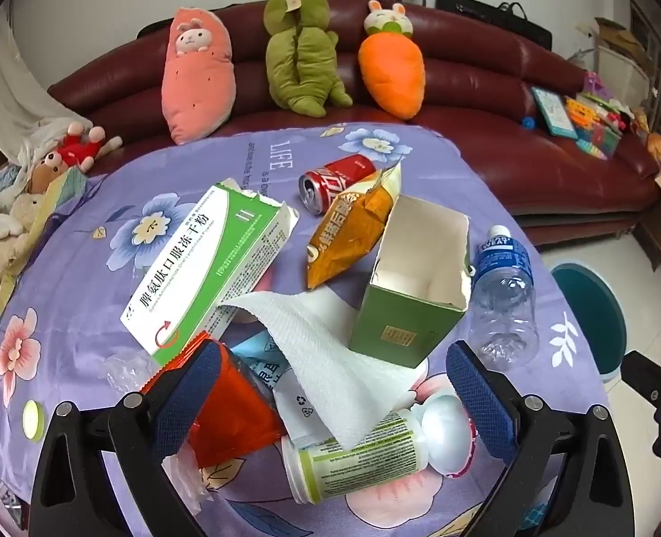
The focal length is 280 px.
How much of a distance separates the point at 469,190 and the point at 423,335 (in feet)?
1.029

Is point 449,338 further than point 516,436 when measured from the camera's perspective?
Yes

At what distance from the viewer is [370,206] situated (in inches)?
8.04

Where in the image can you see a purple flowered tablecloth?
(89,262)

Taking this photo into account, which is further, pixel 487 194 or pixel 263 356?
pixel 487 194

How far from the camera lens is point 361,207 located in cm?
20.5

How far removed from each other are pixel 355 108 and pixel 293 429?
0.919 m

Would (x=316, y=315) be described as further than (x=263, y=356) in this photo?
Yes

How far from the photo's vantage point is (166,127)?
2.717 ft

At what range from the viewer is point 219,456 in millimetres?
163

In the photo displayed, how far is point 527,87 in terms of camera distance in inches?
35.91

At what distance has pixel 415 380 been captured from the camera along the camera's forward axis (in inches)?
8.42

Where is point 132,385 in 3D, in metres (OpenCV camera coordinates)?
(-0.145, 0.086, 0.154)

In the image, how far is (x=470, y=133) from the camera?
73.6 centimetres

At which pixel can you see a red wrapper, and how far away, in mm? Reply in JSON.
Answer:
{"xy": [230, 407], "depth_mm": 169}

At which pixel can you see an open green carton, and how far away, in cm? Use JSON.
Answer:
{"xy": [412, 297], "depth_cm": 15.8}

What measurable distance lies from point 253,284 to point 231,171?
0.993ft

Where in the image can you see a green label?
(358,453)

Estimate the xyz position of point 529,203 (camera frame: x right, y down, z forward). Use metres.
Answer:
(0.565, -0.183, 0.632)

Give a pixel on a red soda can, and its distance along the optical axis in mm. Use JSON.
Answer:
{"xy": [335, 181], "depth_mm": 329}

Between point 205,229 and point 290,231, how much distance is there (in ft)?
0.235

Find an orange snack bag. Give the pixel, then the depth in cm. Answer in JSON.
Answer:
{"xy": [354, 231], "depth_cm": 22.5}

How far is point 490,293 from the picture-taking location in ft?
0.782
